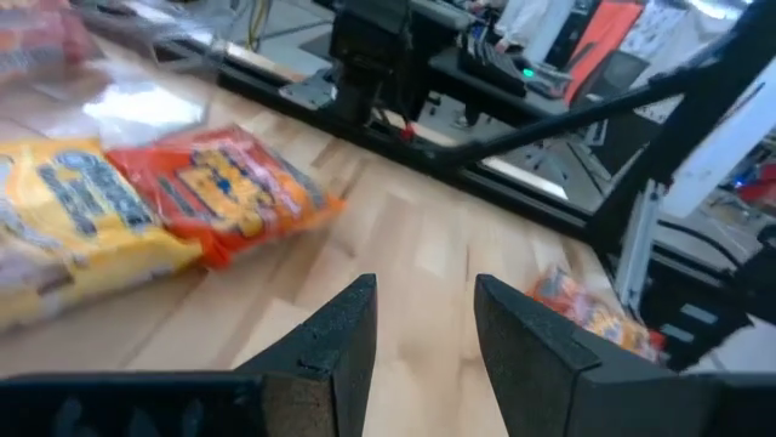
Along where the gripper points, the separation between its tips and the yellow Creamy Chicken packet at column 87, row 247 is 0.081 m.
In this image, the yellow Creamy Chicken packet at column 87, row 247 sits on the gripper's left.
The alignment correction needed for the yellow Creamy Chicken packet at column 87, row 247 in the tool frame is 0.162 m left and 0.023 m down.
